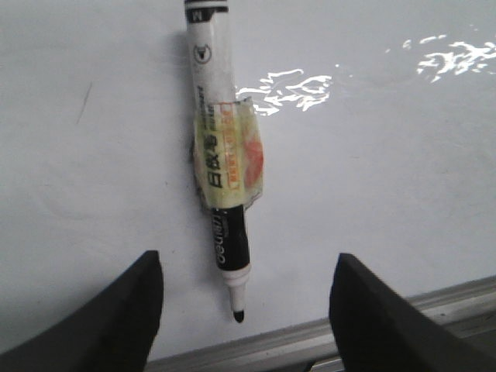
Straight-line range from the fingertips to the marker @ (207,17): 0.085m.
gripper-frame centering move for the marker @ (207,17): Left: 0.013m; up: 0.075m.
